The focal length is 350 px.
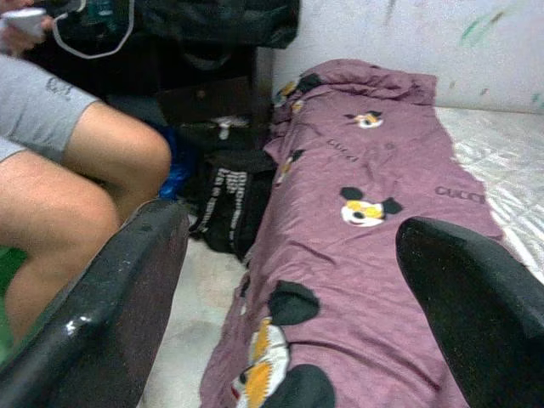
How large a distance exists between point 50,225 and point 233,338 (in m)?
0.560

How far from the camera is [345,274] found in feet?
1.883

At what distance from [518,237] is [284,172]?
1.804 ft

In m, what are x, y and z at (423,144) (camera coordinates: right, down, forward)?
(0.419, -0.161, 0.960)

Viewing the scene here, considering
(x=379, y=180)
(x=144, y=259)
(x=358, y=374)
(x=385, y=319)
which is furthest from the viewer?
(x=379, y=180)

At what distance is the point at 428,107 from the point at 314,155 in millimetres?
553

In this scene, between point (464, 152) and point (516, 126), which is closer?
point (464, 152)

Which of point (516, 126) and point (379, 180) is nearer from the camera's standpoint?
point (379, 180)

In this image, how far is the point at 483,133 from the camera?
1.118 metres

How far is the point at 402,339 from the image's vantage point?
1.543ft

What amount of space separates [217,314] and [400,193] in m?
0.607

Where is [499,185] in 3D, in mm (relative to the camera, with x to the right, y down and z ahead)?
(563, -42, 854)

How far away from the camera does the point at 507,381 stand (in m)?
0.062

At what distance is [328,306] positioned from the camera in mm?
513

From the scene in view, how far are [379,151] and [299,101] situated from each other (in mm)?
455

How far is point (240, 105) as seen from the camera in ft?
3.411

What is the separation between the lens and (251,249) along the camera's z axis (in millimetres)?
1107

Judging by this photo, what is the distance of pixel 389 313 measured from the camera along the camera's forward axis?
50.7 cm

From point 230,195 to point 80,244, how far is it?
651 millimetres

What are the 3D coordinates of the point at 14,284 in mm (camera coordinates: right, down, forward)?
(-372, 117, 494)

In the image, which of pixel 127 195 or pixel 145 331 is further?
pixel 127 195

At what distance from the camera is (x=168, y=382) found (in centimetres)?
84.1

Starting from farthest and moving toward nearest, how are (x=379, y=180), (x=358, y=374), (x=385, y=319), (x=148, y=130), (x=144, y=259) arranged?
(x=379, y=180)
(x=148, y=130)
(x=385, y=319)
(x=358, y=374)
(x=144, y=259)
